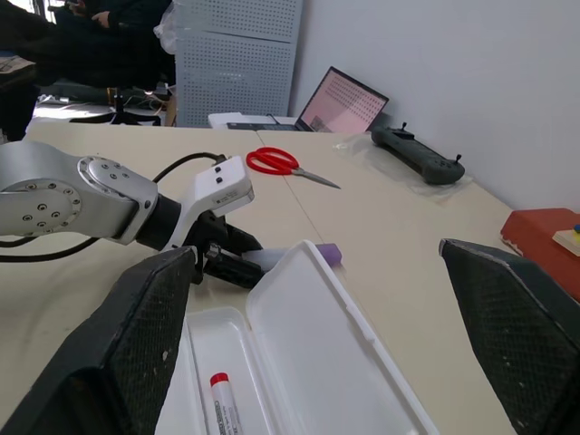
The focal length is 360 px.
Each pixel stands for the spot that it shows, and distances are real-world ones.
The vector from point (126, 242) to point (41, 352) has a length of 10 cm.
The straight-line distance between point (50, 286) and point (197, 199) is 16 cm.
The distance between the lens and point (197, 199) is 31 cm.
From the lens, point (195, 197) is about 31 cm away.
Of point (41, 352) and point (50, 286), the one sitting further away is point (50, 286).
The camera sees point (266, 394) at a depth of 28 cm.
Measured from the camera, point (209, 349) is 30 cm away.
